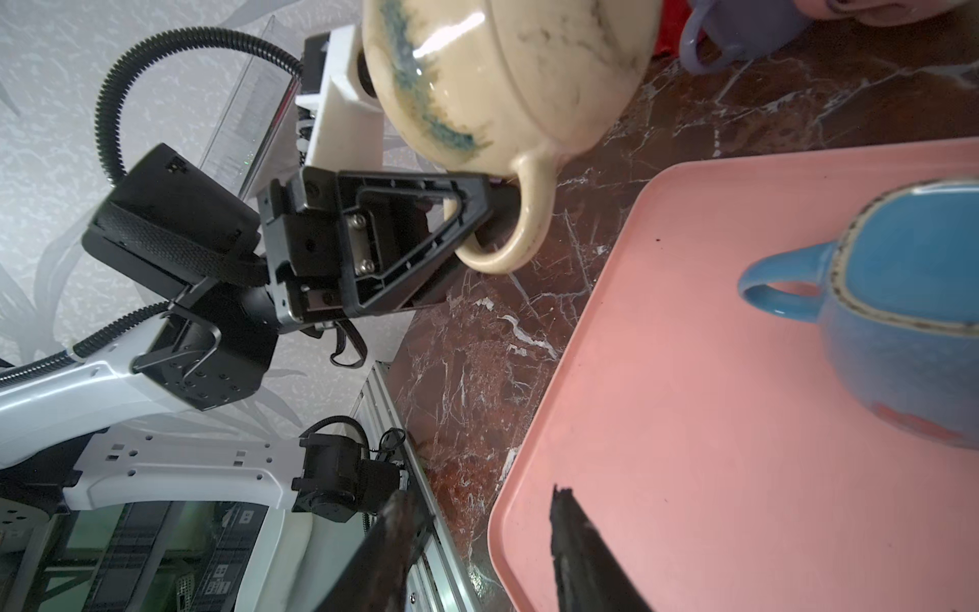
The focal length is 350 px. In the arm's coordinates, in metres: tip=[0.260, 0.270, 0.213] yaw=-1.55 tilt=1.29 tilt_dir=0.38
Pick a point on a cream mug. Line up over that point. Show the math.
Cream mug: at (505, 81)
Spot straight below the gripper: (745, 544)
Offset right in the picture ≈ 0.054 m, ignoring height (the point only appears left of the landing spot because of the viewpoint)
Offset up in the picture ≈ 0.098 m
Picture right, in the arm's axes = (cos(yaw), sin(yaw)) = (cos(-1.55), sin(-1.55)) = (0.021, -1.000)
Picture up, in the arm's axes = (-sin(yaw), cos(yaw)) = (1.000, 0.021)
Move = offset right × picture right + offset up × picture up = 0.054 × (0.021, -1.000) + 0.098 × (1.000, 0.021) = (0.099, -0.052) m
Target = tip + move = (0.260, 0.270) + (0.099, -0.052) = (0.359, 0.218) m
Length of the move = √(0.099² + (-0.052)²) = 0.112 m
Lined up before moving (within 0.02 m)? 0.112 ≥ 0.02, so no
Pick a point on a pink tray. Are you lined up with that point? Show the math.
Pink tray: at (759, 500)
Spot straight below the gripper: (745, 544)
Offset right in the picture ≈ 0.015 m
Offset up in the picture ≈ 0.019 m
Picture right, in the arm's axes = (cos(yaw), sin(yaw)) = (cos(-1.55), sin(-1.55)) = (0.021, -1.000)
Picture up, in the arm's axes = (-sin(yaw), cos(yaw)) = (1.000, 0.021)
Move = offset right × picture right + offset up × picture up = 0.015 × (0.021, -1.000) + 0.019 × (1.000, 0.021) = (0.019, -0.015) m
Target = tip + move = (0.260, 0.270) + (0.019, -0.015) = (0.279, 0.255) m
Length of the move = √(0.019² + (-0.015)²) = 0.024 m
Lined up (within 0.02 m)? 0.024 ≥ 0.02, so no
